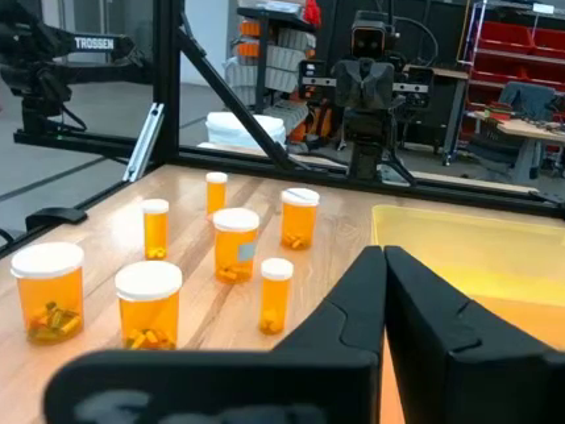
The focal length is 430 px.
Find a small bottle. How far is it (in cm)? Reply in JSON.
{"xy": [277, 267], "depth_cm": 35.6}
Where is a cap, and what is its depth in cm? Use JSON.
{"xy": [45, 260], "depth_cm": 31.4}
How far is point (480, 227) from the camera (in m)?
0.51
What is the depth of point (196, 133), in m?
3.88
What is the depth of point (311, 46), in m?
2.85
